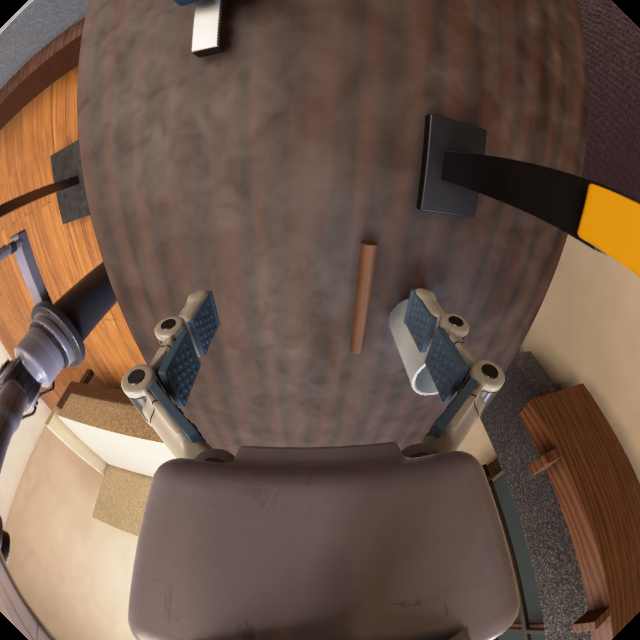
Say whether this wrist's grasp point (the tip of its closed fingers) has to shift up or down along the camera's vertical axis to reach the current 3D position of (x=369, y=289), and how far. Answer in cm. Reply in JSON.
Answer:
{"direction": "up", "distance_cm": 2.1}

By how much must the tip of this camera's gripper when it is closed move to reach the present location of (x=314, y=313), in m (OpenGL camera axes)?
(-0.002, -0.001, -0.140)

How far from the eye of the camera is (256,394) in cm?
36.0

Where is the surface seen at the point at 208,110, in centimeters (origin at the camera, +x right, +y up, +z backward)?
(-9.3, 17.4, -15.3)

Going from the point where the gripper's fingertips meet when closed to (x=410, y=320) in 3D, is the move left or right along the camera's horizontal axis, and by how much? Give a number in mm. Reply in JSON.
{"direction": "right", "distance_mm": 53}

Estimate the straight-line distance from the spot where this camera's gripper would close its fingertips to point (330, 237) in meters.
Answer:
0.11

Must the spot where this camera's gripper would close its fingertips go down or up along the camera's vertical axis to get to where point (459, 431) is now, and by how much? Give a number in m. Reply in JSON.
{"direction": "down", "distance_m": 0.044}

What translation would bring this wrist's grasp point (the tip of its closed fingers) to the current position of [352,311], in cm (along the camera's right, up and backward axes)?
(3.9, 0.1, -14.1)

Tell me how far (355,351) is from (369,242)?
126 mm

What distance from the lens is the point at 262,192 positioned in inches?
7.98

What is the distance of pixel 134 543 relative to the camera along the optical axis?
4.463 feet

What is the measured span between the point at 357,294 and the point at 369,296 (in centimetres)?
1.2

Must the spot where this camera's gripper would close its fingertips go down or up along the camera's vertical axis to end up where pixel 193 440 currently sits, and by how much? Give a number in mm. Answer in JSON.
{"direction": "down", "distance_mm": 44}

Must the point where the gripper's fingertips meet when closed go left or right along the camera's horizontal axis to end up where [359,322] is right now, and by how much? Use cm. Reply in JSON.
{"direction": "right", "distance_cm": 4.5}

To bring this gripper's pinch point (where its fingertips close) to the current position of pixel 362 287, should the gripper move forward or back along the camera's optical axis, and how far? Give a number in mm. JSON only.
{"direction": "forward", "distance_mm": 106}

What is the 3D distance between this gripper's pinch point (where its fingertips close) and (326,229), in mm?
114

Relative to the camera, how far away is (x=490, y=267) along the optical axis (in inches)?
9.89

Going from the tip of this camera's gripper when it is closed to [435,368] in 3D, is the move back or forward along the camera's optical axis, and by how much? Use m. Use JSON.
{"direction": "back", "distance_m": 0.031}

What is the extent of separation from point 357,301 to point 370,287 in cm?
2.1

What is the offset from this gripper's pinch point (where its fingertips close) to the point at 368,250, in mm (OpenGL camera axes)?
(47, 54, -83)
